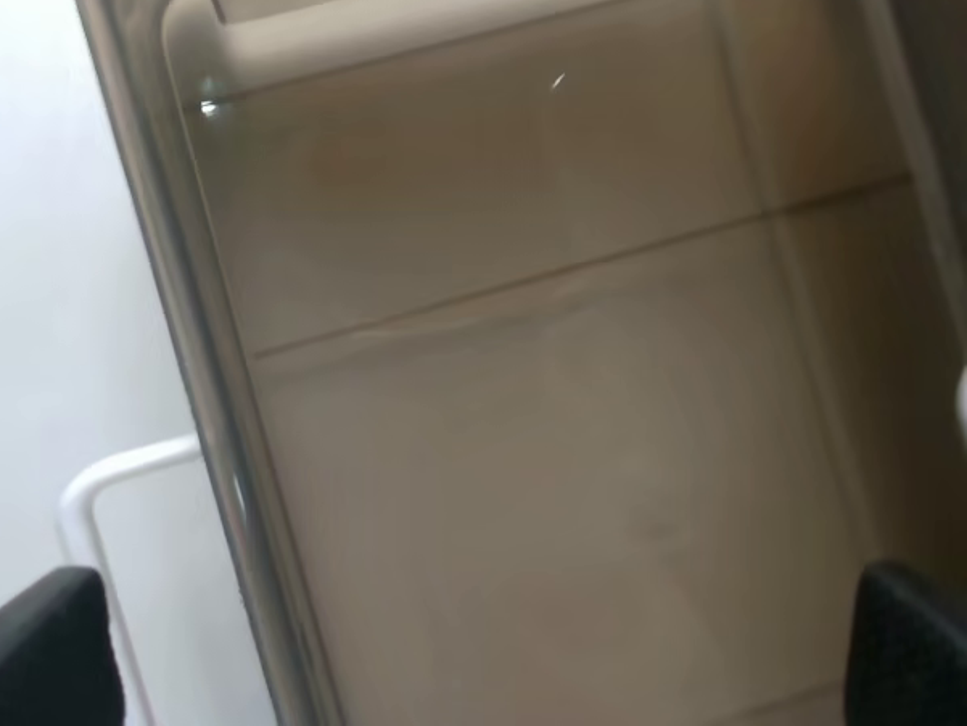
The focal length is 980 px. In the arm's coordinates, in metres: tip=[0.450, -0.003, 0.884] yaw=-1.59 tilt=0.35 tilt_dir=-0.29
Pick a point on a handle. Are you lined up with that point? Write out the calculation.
Handle: at (89, 499)
Going straight down, the gripper lands at: (395, 419)
Gap right in the image ~ -0.079 m
Gap up in the image ~ -0.020 m
Image right, in the arm's axes = (cos(yaw), sin(yaw)) = (cos(-1.59), sin(-1.59)) = (-0.019, -1.000)
Image up, in the arm's axes = (-sin(yaw), cos(yaw)) = (1.000, -0.019)
Move = gap right * image right + gap up * image up = -0.079 * (-0.019, -1.000) + (-0.020) * (1.000, -0.019) = (-0.018, 0.079) m
Target = tip + move = (0.450, -0.003) + (-0.018, 0.079) = (0.432, 0.076) m
Length of the move = sqrt((-0.018)**2 + 0.079**2) = 0.081 m
Lined up (within 0.02 m)? 0.081 >= 0.02, so no
